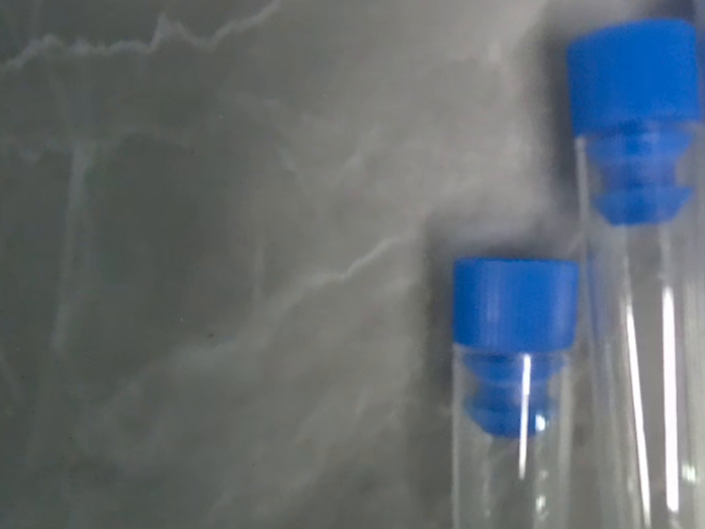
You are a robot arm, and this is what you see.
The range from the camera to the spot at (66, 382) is 12 cm.
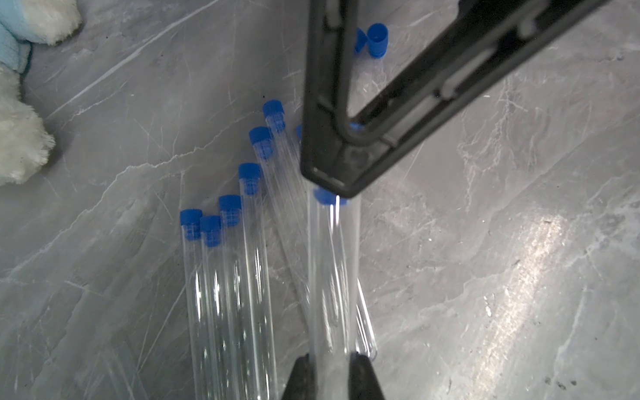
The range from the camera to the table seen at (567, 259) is 17 cm.
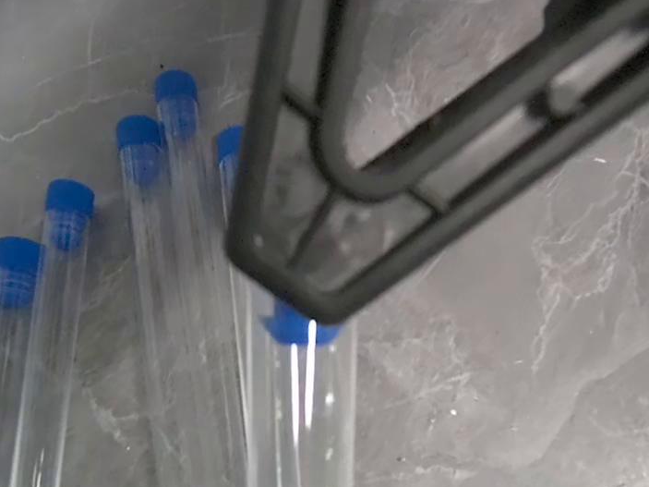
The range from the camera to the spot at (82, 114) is 25 cm.
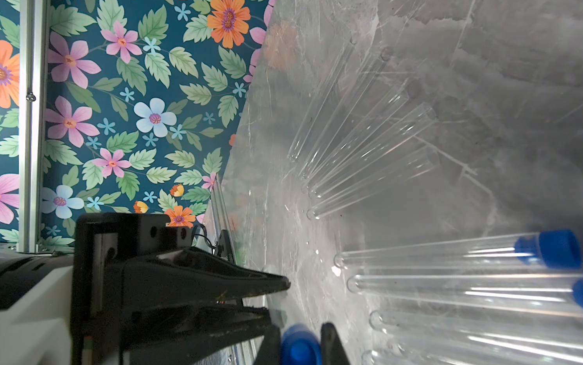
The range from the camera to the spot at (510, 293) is 13 cm.
